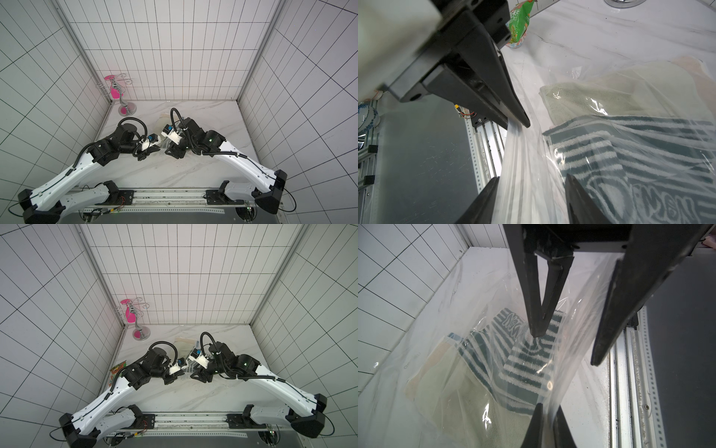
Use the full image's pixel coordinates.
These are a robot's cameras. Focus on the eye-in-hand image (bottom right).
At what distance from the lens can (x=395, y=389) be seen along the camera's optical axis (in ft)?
1.170

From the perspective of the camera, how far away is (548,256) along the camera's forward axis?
9.6 cm

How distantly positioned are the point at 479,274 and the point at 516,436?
1.900 ft

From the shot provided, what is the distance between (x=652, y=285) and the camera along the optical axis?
0.167ft

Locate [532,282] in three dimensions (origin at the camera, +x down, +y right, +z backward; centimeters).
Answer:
(-3.6, -0.7, -9.0)

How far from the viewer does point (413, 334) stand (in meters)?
0.437

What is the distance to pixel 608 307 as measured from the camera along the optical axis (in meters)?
0.065

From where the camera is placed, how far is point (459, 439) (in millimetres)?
292

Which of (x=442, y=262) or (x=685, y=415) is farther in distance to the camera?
(x=442, y=262)

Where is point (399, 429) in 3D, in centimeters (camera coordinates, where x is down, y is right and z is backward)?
(21.7, -35.5, -31.1)

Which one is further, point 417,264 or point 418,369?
point 417,264

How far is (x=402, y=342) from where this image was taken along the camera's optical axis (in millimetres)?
426

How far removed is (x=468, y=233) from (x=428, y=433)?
80.6 centimetres

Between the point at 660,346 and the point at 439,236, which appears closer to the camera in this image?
the point at 660,346

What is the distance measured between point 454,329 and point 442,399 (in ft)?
0.672

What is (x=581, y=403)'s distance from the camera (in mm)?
304

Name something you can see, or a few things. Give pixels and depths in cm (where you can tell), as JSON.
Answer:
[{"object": "pale green towel", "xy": [451, 398]}, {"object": "teal-and-white striped folded towel", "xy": [525, 363]}, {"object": "vacuum bag", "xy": [455, 321], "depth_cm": 44.6}]

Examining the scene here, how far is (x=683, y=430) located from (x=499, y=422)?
1.336 feet
